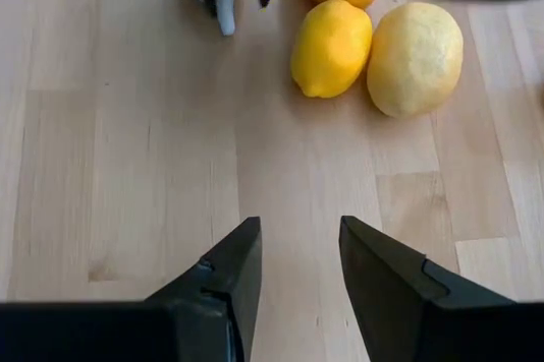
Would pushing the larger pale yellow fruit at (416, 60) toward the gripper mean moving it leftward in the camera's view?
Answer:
yes
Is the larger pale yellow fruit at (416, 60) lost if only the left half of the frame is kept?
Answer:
yes
